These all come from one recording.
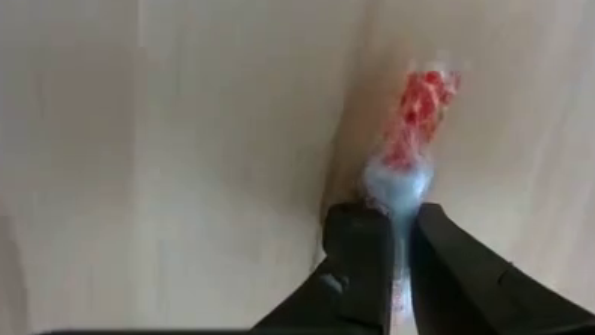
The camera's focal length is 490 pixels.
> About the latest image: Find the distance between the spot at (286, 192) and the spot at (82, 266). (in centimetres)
About 4.6cm, straight-line.
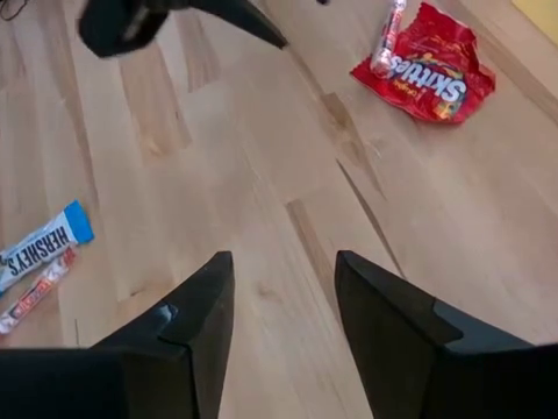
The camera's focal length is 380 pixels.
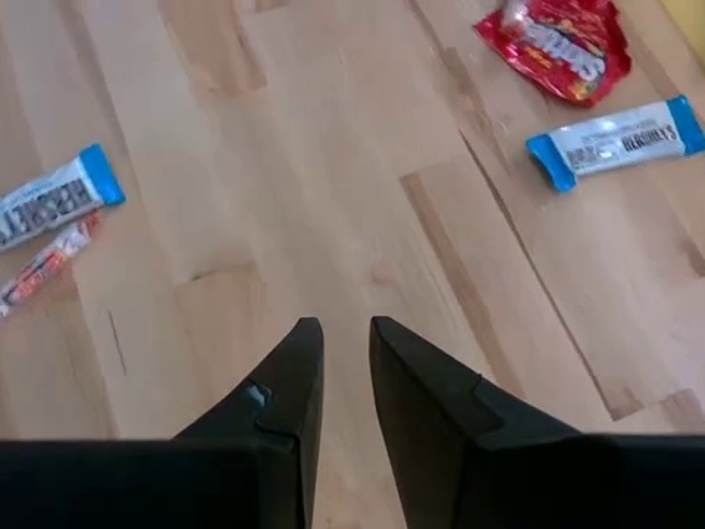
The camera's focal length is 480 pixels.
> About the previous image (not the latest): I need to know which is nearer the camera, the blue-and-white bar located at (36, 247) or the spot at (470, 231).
The spot at (470, 231) is the nearer one.
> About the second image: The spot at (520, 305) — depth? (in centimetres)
Close to 19.9cm.
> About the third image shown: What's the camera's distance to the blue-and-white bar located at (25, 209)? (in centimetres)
Looks like 22.4cm.
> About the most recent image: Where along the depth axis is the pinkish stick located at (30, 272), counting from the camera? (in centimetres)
The pinkish stick located at (30, 272) sits about 22.0cm away.
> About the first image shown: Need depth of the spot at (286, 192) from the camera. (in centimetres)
The spot at (286, 192) sits about 10.8cm away.
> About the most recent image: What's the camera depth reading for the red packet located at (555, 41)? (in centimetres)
Roughly 28.2cm from the viewpoint.
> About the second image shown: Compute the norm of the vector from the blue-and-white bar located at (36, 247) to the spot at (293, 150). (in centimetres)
Around 20.1cm, point to point.
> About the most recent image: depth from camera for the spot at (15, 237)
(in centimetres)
That's 22.4cm.
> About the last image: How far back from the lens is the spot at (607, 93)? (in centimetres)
Around 28.3cm.
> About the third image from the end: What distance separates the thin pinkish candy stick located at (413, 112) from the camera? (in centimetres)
It's roughly 10.1cm from the lens.
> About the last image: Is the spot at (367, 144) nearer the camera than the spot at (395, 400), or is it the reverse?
The spot at (395, 400).
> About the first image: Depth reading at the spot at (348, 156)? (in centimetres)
The spot at (348, 156) sits about 10.6cm away.
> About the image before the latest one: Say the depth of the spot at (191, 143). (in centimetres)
Roughly 28.6cm.
